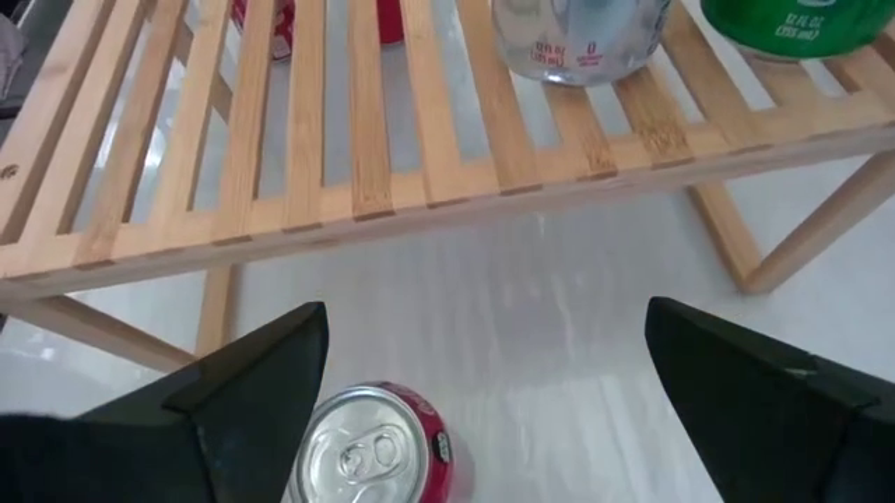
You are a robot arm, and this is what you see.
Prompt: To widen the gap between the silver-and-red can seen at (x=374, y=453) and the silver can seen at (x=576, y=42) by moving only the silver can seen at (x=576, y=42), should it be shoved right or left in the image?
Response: right

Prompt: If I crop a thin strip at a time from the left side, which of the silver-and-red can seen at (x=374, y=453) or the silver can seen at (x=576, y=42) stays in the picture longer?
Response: the silver can

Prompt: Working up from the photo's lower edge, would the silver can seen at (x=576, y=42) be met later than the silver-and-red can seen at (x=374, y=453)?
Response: yes

